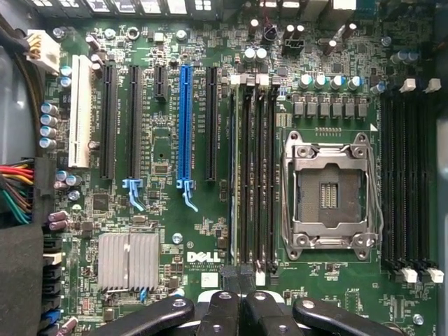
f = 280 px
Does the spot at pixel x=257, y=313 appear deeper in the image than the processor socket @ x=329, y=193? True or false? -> false
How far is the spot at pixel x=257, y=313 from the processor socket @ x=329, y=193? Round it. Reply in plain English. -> Straight line: 0.16 metres.
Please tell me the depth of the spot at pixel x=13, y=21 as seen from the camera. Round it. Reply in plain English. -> It's about 0.20 metres away.
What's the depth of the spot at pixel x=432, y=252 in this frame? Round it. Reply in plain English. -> I'd say 0.22 metres.
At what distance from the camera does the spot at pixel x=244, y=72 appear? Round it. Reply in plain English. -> It's about 0.23 metres away.
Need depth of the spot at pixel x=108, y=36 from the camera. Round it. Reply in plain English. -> Close to 0.22 metres.
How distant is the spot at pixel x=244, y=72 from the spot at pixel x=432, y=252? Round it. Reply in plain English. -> The distance is about 0.21 metres.
